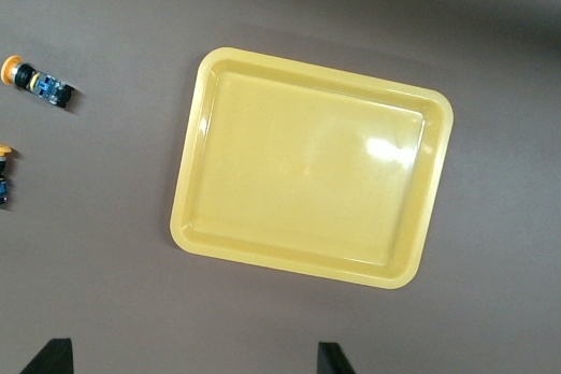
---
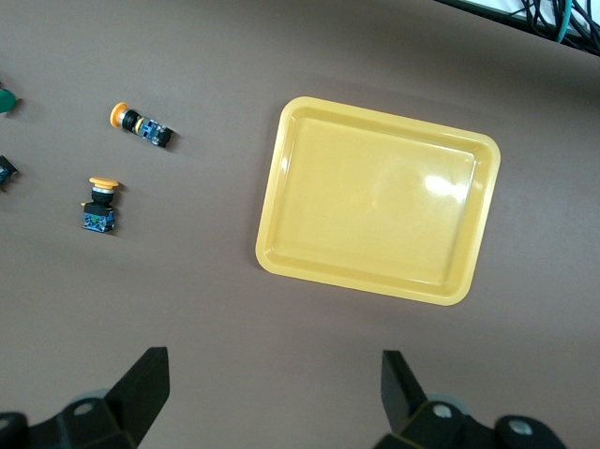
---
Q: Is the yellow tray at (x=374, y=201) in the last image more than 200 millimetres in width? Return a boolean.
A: true
